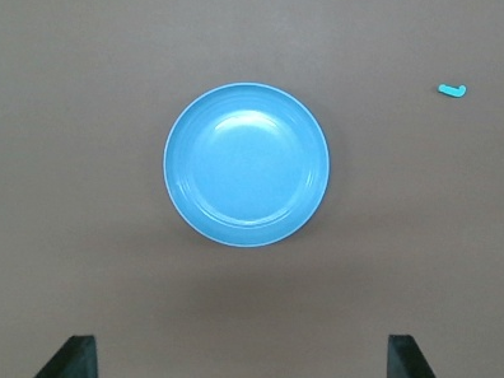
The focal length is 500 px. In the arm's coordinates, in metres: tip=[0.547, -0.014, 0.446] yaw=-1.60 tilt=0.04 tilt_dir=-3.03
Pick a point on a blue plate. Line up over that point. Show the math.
Blue plate: at (247, 163)
Going straight down, the gripper lands at: (264, 163)
Error right in the picture: about -0.021 m
Error up in the picture: about 0.000 m
Picture right, in the arm's axes = (cos(yaw), sin(yaw)) = (cos(-1.60), sin(-1.60)) = (-0.029, -1.000)
Picture up, in the arm's axes = (-sin(yaw), cos(yaw)) = (1.000, -0.029)
Move = error right * picture right + error up * picture up = -0.021 * (-0.029, -1.000) + 0.000 * (1.000, -0.029) = (0.001, 0.021) m
Target = tip + move = (0.547, -0.014) + (0.001, 0.021) = (0.548, 0.007) m
Length of the move = sqrt(0.001^2 + 0.021^2) = 0.021 m
Lined up before the move (within 0.02 m)? 0.021 >= 0.02, so no
